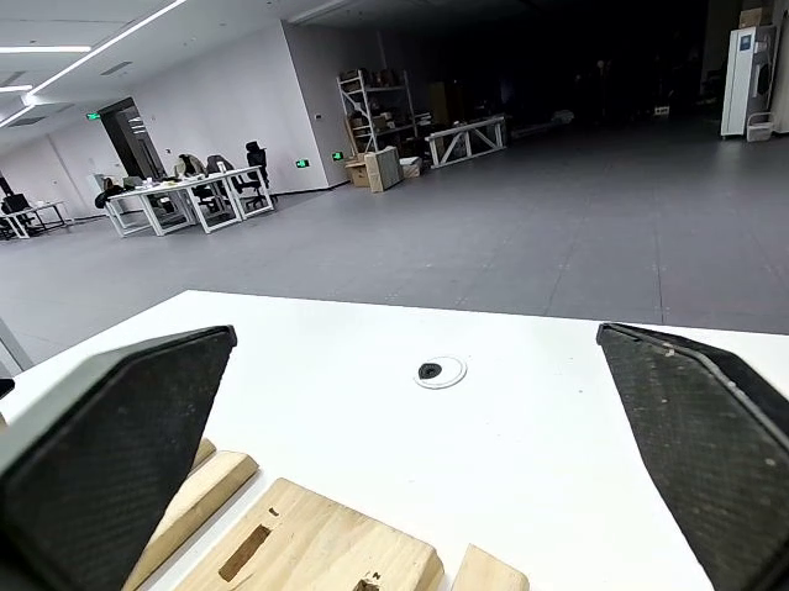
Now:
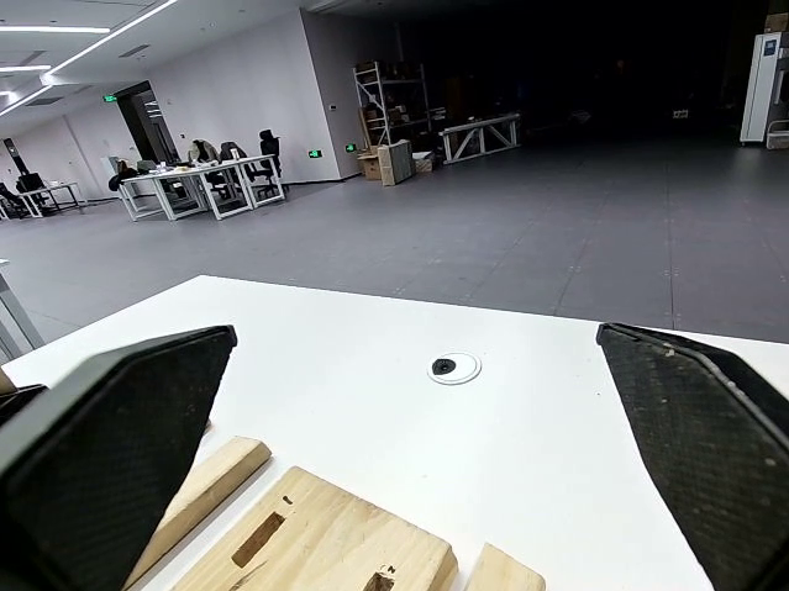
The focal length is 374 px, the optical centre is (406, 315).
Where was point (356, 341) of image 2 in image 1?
[343, 349]
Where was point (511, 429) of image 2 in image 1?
[496, 430]
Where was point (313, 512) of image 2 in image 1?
[298, 523]
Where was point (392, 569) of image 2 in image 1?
[376, 575]
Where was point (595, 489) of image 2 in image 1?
[577, 485]
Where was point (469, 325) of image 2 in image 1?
[454, 328]
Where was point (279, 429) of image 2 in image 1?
[266, 442]
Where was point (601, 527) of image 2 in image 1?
[584, 523]
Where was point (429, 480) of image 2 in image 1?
[415, 485]
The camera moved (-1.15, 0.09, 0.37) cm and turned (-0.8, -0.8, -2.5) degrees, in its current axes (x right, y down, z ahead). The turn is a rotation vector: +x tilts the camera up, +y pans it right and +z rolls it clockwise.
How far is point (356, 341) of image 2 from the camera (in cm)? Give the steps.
Same point in image 1: (343, 349)
Lens distortion: small
Corrected for the turn = (343, 349) rotated by (0.8, 0.8, 2.5) degrees = (347, 341)
Parallax in x = 347 − 356 = -9 px, too small to triangulate
Estimated depth ≈ 47.5 cm
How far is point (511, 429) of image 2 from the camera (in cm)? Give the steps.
Same point in image 1: (496, 430)
Lens distortion: small
Corrected for the turn = (496, 430) rotated by (0.8, 0.8, 2.5) degrees = (496, 429)
Parallax in x = 496 − 511 = -15 px
Pixels from centre = 496 − 406 = 90 px
Depth = (focal length × move right − pixels from centre × move ahead) ÷ parallax = (374 × (-1.15) − 90 × 0.37) ÷ (-15) = (-430.1 − 33.3) ÷ (-15) = -463.4 ÷ (-15) = 30.9 cm
